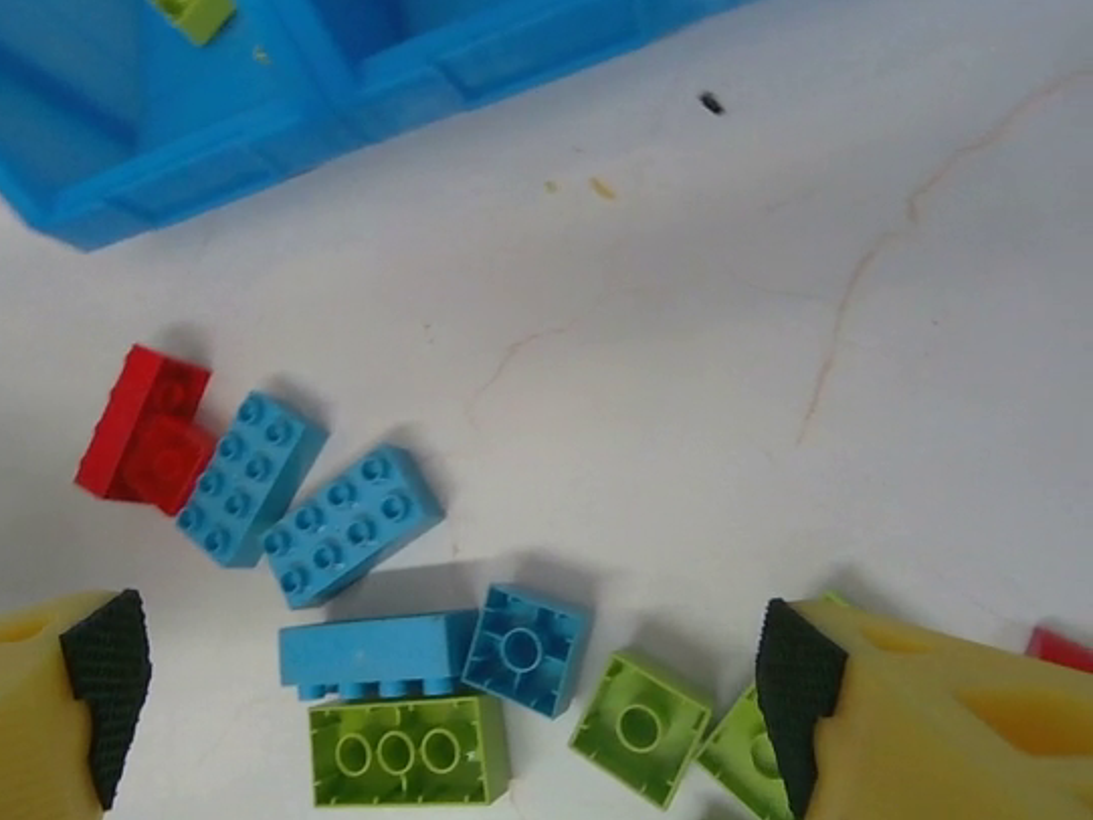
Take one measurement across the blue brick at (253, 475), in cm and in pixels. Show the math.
Actual size ~ 6.4 cm
Edges: (210, 554), (290, 408)
Size in pixels = sqrt((290 - 210)**2 + (554 - 408)**2) = 166 px
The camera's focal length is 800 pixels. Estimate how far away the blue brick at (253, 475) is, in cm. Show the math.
Depth = focal length * actual size / size in pixels = 800 * 6.4 / 166 = 30.8 cm
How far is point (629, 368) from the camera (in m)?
0.277
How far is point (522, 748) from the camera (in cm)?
26.2
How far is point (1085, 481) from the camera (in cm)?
21.8
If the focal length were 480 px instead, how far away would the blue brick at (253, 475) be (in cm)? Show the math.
Depth = focal length * actual size / size in pixels = 480 * 6.4 / 166 = 18.5 cm
